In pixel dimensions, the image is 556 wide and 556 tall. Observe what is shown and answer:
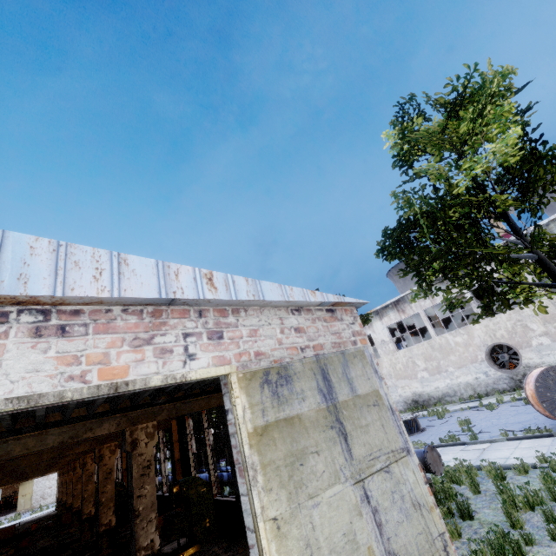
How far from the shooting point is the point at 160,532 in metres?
9.18

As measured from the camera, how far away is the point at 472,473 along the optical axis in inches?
313

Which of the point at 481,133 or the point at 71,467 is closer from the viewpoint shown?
the point at 481,133

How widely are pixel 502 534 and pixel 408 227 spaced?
6.54 metres

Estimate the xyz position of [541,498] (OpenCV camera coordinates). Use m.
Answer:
(5.84, 4.87, 6.15)

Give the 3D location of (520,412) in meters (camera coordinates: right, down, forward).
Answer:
(12.62, 6.97, 14.45)

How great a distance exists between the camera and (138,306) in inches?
143

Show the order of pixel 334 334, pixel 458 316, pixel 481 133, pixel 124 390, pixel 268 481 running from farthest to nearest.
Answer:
pixel 458 316 > pixel 481 133 > pixel 334 334 > pixel 268 481 > pixel 124 390

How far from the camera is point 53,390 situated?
108 inches

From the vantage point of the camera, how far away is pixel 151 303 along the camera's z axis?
3664 millimetres

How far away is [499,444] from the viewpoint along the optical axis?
1072 cm

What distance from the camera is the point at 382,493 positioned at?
393cm

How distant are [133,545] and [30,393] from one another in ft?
23.3

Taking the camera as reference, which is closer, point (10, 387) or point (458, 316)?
point (10, 387)

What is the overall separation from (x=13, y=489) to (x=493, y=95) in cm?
12608

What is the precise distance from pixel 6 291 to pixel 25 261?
14.9 inches

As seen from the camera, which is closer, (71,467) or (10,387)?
(10,387)

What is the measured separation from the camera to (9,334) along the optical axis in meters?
2.75

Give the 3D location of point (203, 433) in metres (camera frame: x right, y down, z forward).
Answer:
(-3.07, 6.46, 11.51)

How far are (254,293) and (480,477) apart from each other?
31.1 feet

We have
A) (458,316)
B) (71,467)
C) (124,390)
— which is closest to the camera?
(124,390)

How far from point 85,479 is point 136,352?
18123 mm

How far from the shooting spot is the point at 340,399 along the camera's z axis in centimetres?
438
